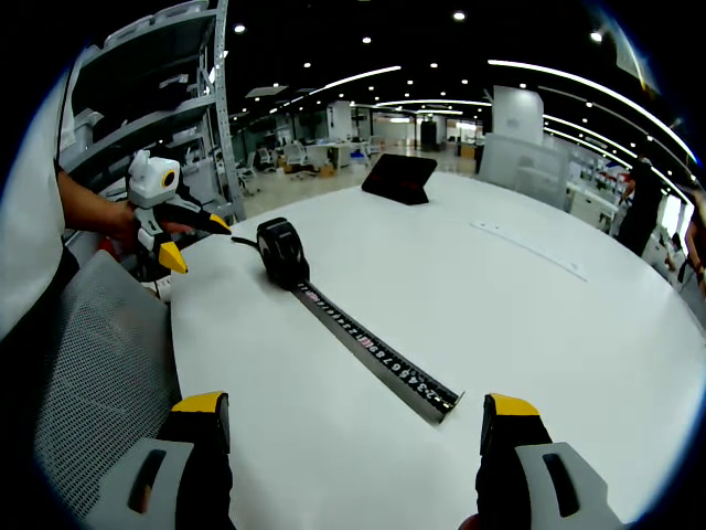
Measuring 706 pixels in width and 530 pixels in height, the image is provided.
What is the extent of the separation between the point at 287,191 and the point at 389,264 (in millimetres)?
3451

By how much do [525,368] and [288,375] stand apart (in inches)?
9.22

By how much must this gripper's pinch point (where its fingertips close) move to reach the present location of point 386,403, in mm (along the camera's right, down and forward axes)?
(21, 40, 47)

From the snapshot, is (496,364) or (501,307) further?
(501,307)

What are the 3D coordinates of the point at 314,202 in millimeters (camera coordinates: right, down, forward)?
(-109, -205, 586)

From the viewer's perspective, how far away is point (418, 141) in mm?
5139

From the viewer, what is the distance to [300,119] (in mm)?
4970

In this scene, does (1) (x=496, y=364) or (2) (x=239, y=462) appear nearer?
(2) (x=239, y=462)

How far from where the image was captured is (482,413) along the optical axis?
15.2cm

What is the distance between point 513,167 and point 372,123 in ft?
18.006

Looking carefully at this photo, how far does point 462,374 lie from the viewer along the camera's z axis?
0.186 m

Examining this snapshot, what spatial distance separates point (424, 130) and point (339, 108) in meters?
2.267

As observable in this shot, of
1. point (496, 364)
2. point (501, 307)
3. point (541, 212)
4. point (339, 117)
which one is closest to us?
point (496, 364)

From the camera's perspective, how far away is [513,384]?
0.168 metres

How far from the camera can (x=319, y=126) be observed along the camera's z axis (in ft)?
17.042

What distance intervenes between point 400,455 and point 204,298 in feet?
1.063

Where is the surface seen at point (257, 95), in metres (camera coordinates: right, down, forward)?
(-2.259, -4.237, 3.750)

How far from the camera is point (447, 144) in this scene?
196.41 inches

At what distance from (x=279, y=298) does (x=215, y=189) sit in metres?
1.146

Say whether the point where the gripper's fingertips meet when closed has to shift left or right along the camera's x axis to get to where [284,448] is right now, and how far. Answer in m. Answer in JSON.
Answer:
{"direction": "left", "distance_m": 0.060}

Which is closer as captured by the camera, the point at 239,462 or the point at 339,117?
the point at 239,462

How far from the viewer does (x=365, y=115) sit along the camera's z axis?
198.33 inches

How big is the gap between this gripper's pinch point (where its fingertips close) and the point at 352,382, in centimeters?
7.2

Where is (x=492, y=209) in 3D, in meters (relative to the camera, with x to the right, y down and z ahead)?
(0.354, -0.185, 0.513)

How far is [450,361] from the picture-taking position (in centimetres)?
19.9

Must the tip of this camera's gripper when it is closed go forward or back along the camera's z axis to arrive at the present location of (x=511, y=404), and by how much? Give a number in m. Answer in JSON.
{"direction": "back", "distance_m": 0.046}

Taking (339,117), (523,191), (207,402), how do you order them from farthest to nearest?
(339,117), (523,191), (207,402)
